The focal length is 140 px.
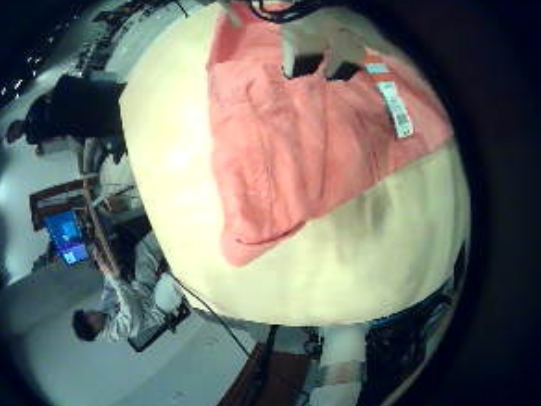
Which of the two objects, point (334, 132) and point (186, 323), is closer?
point (334, 132)

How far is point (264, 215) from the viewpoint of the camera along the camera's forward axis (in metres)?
0.093

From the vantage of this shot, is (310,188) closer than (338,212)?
Yes

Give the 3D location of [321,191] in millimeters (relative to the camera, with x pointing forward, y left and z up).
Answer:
(113, -40, 9)

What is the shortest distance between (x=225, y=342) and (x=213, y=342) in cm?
14.3

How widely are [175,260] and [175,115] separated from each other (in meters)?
0.342

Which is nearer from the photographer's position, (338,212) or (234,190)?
(234,190)

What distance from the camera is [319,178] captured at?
0.109m

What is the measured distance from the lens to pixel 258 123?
3.34 inches

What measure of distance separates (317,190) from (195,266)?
0.964 ft

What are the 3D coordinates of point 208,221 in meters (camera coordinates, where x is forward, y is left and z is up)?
(0.224, 0.107, -0.032)

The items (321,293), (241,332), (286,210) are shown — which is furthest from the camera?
(241,332)

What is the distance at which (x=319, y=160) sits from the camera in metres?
0.109

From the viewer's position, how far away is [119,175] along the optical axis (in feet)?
4.796

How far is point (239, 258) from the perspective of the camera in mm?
101

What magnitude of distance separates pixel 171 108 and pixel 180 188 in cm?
16.3

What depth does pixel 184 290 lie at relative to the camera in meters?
0.297

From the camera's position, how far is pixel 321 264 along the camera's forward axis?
192 mm

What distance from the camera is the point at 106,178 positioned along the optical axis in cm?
166.2

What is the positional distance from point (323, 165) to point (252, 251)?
84 mm

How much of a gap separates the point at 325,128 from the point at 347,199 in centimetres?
6.1

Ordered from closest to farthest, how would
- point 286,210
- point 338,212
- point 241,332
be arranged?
1. point 286,210
2. point 338,212
3. point 241,332

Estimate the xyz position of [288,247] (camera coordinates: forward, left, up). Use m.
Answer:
(0.199, -0.027, -0.063)
